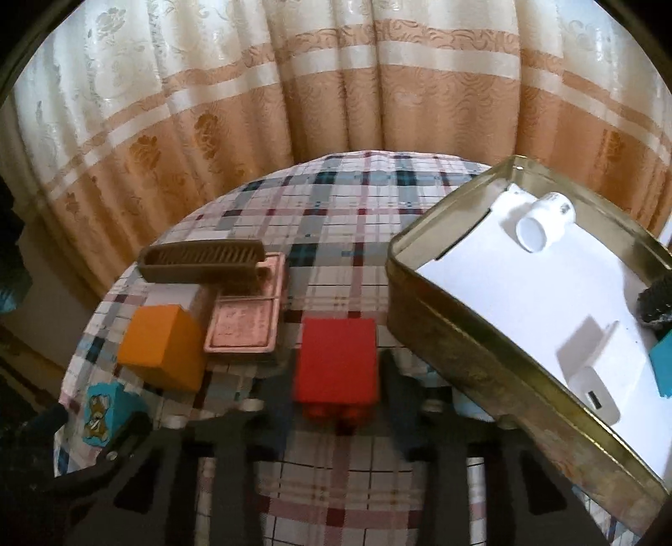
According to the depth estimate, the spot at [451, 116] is 259mm from the camera.
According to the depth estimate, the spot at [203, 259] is 140mm from the camera.
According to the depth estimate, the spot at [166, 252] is 145mm from the camera.
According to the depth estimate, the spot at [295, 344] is 141mm from the camera.
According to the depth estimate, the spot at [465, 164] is 250mm from the camera.
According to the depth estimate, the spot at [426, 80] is 228mm from the camera.
